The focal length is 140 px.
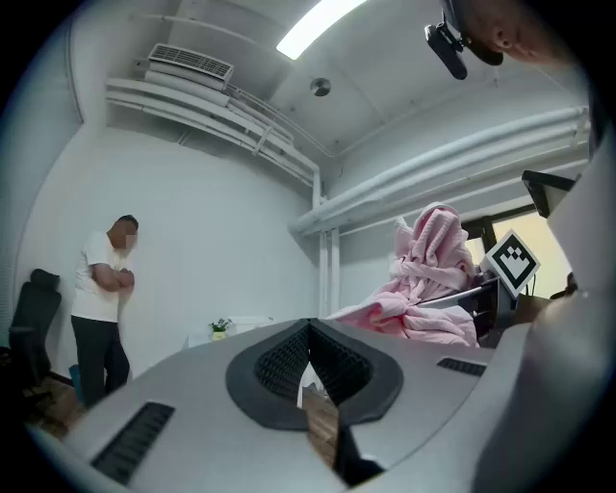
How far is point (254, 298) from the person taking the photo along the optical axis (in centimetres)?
125.3

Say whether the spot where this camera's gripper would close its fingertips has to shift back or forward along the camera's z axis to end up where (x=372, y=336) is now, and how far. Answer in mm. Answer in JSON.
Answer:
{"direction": "back", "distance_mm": 32}

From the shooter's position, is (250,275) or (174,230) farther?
(250,275)

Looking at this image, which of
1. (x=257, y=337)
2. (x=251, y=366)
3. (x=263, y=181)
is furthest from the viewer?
(x=263, y=181)

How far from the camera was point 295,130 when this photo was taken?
4.457 feet

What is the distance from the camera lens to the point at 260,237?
4.532 ft

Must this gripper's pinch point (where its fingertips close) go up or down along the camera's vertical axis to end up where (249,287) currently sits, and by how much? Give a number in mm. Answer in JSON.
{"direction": "down", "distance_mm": 302}

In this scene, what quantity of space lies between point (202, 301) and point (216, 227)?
0.611 m

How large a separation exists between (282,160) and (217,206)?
2.732ft

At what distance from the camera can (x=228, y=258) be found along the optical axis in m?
1.143

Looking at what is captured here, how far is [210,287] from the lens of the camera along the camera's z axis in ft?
3.293

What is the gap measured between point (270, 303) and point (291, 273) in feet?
1.276

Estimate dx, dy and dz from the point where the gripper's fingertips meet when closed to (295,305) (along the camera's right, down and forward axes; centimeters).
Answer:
(-15.4, 59.4, 145.5)

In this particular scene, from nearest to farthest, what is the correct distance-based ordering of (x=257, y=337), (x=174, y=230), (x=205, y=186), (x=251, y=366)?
(x=251, y=366) → (x=257, y=337) → (x=174, y=230) → (x=205, y=186)

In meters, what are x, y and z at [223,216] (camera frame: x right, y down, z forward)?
(-0.746, -0.281, 1.152)

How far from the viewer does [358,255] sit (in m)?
1.499

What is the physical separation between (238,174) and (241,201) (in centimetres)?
29.6

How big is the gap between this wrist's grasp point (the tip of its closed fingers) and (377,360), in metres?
0.061

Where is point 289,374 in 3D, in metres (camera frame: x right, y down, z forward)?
(-0.013, 0.080, 0.075)

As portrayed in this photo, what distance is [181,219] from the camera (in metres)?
0.904

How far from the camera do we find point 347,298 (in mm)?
1475

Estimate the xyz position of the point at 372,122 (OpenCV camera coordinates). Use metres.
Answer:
(0.709, -1.394, 1.238)

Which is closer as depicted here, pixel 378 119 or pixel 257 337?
pixel 257 337

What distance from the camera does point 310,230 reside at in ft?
5.475

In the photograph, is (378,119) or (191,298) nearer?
(191,298)

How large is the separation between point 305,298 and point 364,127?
211.5 cm

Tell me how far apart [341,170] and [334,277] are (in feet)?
4.415
